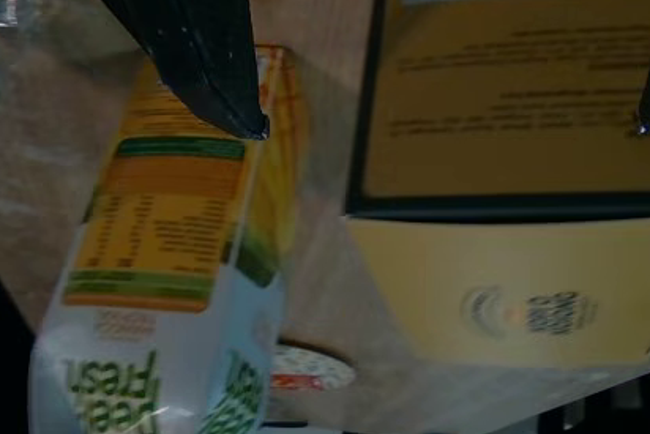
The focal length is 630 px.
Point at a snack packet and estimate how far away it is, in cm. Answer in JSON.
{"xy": [152, 360], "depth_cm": 20.7}
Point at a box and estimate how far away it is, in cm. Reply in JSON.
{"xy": [530, 234], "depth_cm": 14.0}
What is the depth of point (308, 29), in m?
0.28
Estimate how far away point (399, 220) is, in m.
0.14
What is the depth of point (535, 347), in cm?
20.9
